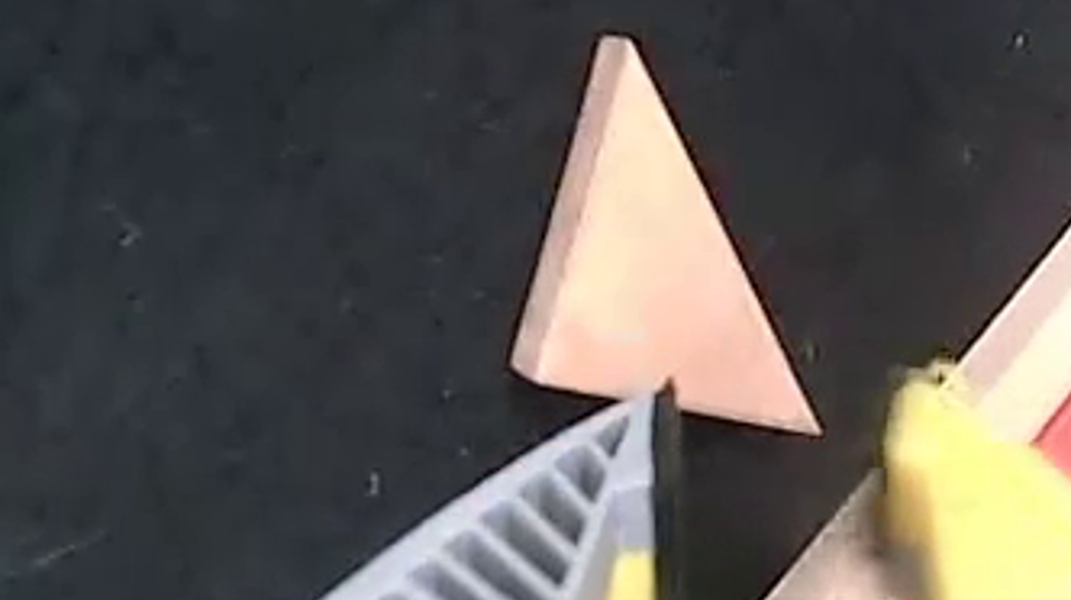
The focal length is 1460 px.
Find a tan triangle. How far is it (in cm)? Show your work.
Pixel: (643, 301)
Edge pixels: (520, 325), (724, 228)
Apparent size = √((724 - 520)² + (325 - 228)²) = 226 px
Real size ≈ 2.5 cm
Depth = focal length × real size / apparent size = 1460 × 2.5 / 226 = 16.2 cm
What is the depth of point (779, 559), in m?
0.169
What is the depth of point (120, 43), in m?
0.131
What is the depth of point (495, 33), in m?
0.147
